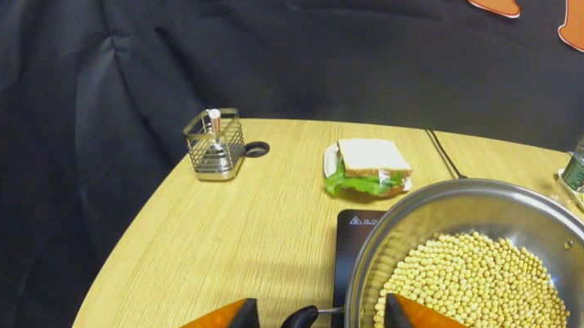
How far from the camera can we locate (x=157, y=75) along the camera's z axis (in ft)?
2.034

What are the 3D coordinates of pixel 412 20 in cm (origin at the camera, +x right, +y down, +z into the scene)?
(25.6, -37.1, 46.2)

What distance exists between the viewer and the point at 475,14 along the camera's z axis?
0.405 metres

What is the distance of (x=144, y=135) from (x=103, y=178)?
181 mm

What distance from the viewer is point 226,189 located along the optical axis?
0.485 meters

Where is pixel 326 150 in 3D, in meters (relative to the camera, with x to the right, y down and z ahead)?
(0.073, -0.033, 0.556)

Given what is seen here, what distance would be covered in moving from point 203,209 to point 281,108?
1.261 ft

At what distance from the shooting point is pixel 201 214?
43.3cm

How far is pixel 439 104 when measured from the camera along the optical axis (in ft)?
1.934

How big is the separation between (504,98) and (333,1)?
1.677 feet

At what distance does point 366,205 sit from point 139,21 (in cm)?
73.7

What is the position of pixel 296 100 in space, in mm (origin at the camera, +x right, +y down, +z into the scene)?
(9, -187, 671)

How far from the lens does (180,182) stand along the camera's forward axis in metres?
0.513

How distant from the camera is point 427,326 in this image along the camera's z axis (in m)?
0.090

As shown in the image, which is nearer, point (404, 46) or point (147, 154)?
point (404, 46)

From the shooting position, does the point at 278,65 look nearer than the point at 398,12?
No

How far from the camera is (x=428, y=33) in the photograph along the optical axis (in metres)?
0.474

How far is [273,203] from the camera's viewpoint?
445mm

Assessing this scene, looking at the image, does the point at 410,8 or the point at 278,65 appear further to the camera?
the point at 278,65

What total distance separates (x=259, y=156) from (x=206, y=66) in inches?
12.59

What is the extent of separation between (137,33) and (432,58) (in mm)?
740
